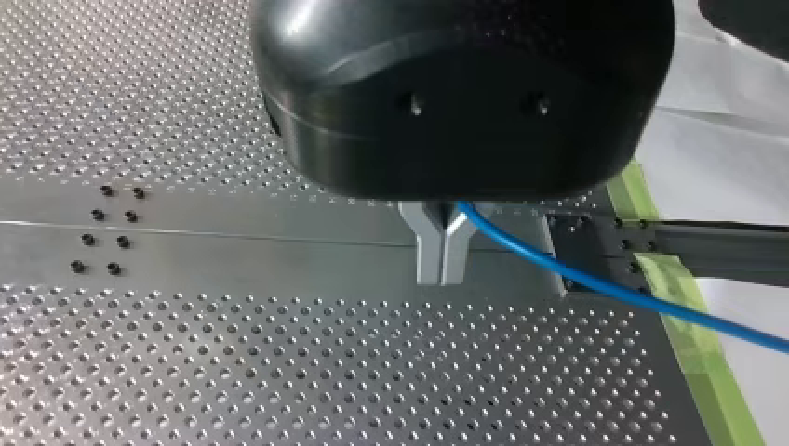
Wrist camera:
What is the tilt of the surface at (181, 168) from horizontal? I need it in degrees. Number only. 0
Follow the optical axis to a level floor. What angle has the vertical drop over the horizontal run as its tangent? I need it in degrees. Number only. 49
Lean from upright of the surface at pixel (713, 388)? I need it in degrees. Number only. 89
